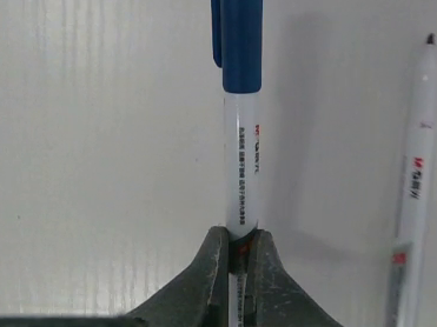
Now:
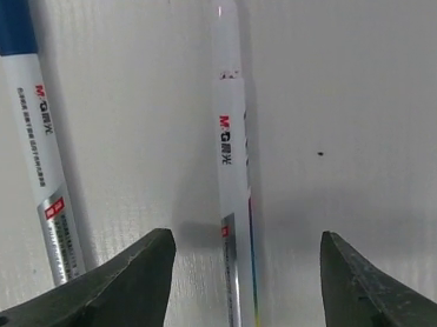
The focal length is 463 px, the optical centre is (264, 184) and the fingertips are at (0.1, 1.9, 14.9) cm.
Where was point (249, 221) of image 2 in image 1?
[422, 249]
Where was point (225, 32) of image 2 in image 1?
[427, 89]
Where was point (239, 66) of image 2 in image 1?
[434, 119]
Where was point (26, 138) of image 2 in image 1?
[236, 177]
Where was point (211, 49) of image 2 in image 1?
[411, 104]
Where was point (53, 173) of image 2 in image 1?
[254, 213]
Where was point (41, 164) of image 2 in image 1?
[245, 203]
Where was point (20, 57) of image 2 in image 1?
[246, 95]
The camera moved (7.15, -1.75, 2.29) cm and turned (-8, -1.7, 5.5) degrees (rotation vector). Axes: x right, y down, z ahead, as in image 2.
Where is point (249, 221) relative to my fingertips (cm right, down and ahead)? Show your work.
Same point in image 1: (422, 249)
Lens distortion: small
With the camera's turn undone = (422, 249) rotated by (8, 1.7, -5.5) degrees = (439, 168)
Shift in x = 439 - 249 = 190 px
Pixels from centre = 439 - 264 = 175 px
Depth = (focal length * move right - pixels from centre * move ahead) / shift = (463 * 7.15 - 175 * 2.29) / 190 = (3310.45 - 400.75) / 190 = 2909.7 / 190 = 15.3 cm
Right of the camera = (x - centre x) * depth / focal length = (249 - 264) * 15.3 / 463 = -0.5 cm
Down from the camera = (y - centre y) * depth / focal length = (221 - 184) * 15.3 / 463 = 1.2 cm
Offset = (right, down, depth) - fingertips = (-0.5, 1.2, 15.3) - (0.1, 1.9, 14.9) = (-0.6, -0.7, 0.4) cm
Between the fingers? maybe
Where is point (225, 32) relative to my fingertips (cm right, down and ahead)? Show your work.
Same point in image 1: (427, 89)
Lens distortion: small
With the camera's turn undone = (427, 89) rotated by (8, 1.7, -5.5) degrees = (436, 1)
Shift in x = 436 - 225 = 211 px
Pixels from centre = 436 - 264 = 172 px
Depth = (focal length * move right - pixels from centre * move ahead) / shift = (463 * 7.15 - 172 * 2.29) / 211 = (3310.45 - 393.88) / 211 = 2916.57 / 211 = 13.8 cm
Right of the camera = (x - centre x) * depth / focal length = (225 - 264) * 13.8 / 463 = -1.2 cm
Down from the camera = (y - centre y) * depth / focal length = (32 - 184) * 13.8 / 463 = -4.5 cm
Offset = (right, down, depth) - fingertips = (-1.2, -4.5, 13.8) - (0.1, 1.9, 14.9) = (-1.3, -6.4, -1.1) cm
Between the fingers? no
